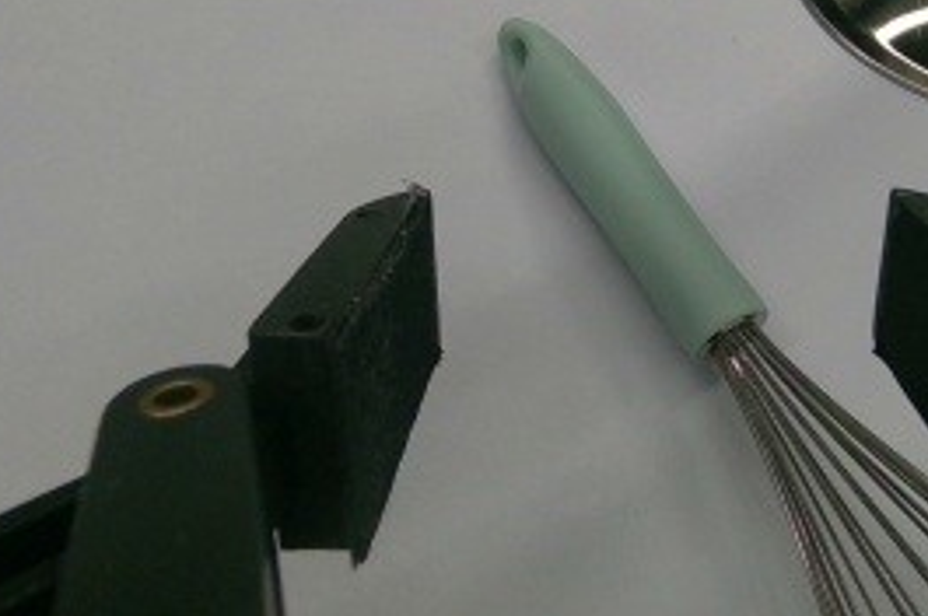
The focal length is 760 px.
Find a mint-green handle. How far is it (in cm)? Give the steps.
Position in the image: (628, 197)
Edges: (582, 207), (653, 155)
Apparent span = √((653 − 582)² + (207 − 155)²) = 88 px
True span ≈ 2.4 cm
Distance from the camera = focal length × true span / apparent span = 760 × 2.4 / 88 = 20.7 cm
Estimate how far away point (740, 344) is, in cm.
18.6
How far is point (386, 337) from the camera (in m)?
0.08
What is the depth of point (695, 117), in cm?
24.5
